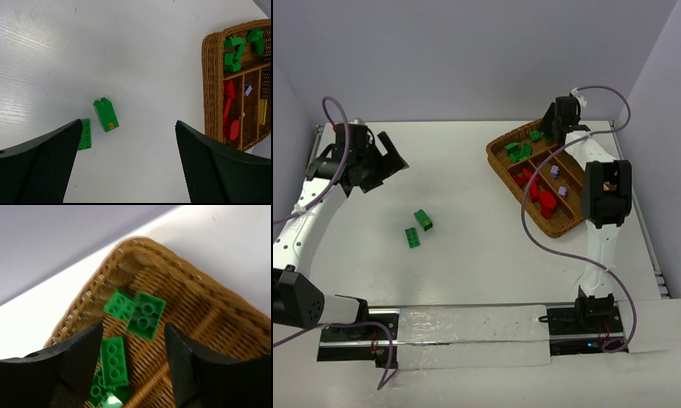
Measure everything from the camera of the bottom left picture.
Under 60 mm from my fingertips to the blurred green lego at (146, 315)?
yes
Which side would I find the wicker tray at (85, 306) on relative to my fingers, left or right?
left
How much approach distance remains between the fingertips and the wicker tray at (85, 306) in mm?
46
